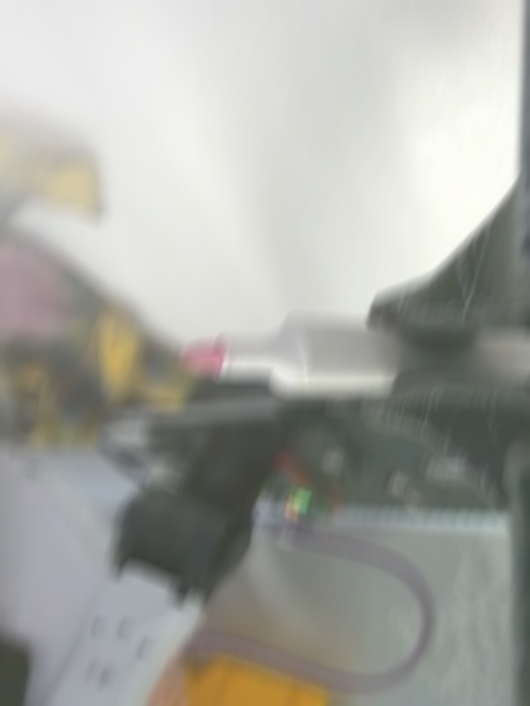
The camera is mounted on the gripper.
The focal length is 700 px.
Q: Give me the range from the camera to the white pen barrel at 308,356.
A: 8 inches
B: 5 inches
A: B
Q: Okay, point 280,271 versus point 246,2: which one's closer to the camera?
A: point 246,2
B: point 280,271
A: A
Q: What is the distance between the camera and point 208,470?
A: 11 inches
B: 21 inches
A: B
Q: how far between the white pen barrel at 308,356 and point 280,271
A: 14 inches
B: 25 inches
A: A
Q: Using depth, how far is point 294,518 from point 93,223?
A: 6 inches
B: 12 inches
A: B
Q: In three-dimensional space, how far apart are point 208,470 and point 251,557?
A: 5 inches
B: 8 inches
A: B
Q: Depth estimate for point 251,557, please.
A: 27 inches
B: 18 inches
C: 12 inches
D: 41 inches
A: A
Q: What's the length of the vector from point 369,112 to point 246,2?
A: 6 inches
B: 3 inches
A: B
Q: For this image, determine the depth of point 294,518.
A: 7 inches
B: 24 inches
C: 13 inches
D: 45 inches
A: B
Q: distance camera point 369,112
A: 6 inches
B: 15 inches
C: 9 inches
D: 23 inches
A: B
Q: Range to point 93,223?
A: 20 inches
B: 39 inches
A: A
